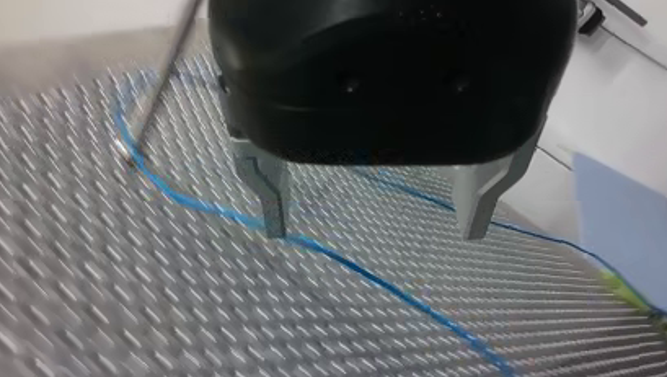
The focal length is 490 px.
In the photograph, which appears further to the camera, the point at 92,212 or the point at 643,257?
the point at 643,257

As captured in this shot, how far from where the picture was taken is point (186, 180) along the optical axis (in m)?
0.391

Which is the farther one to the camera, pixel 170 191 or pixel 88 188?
pixel 170 191

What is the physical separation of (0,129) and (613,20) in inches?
54.26

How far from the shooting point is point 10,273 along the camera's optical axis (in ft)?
0.835

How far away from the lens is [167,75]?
34.4cm

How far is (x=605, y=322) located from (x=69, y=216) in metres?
0.627

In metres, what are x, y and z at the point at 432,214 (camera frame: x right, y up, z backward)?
(0.121, -0.032, -0.601)

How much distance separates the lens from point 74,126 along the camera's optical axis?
1.203 feet

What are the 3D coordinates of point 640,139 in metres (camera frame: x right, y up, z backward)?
(0.823, 0.131, -1.331)

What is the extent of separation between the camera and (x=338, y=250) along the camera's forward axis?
0.432 metres

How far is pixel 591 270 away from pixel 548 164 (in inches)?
18.83

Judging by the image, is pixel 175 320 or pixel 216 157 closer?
pixel 175 320

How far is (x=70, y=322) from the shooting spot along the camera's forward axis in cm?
25.2

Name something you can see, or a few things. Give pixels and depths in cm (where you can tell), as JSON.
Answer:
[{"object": "thin post", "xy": [172, 66], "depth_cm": 34.1}, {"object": "blue cable", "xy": [362, 274]}]

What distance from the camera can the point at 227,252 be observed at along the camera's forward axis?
0.353 metres

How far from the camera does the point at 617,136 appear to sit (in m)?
1.348

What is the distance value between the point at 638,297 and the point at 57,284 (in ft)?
2.652
